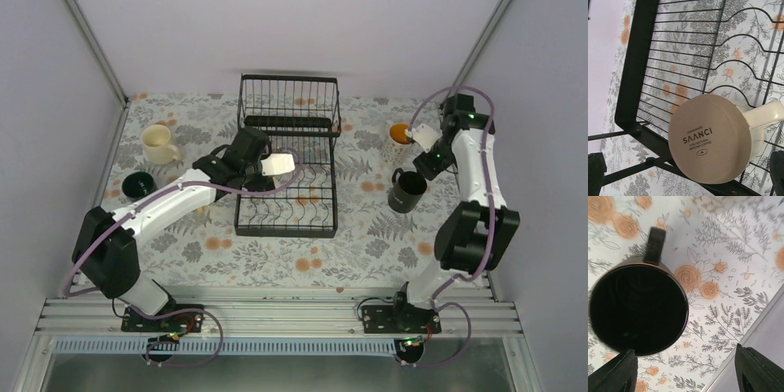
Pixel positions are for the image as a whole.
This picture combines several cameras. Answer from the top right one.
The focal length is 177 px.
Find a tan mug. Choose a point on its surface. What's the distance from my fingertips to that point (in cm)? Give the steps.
Where the fingertips would meet: pixel (686, 161), depth ≈ 9.5 cm
Tan mug: pixel (709, 138), depth ≈ 17.0 cm
Ahead = object depth - fingertip depth = 17.0 - 9.5 = 7.5 cm
Right of the fingertips ≈ 2.4 cm
Down from the fingertips ≈ 0.5 cm
Straight-line distance = √(ahead² + right² + down²) = √(7.5² + 2.4² + 0.5²) = 7.9 cm
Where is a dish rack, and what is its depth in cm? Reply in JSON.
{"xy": [631, 61], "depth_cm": 33.6}
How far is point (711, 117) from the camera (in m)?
0.170
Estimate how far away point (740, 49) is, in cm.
26.2
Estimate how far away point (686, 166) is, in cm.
18.5
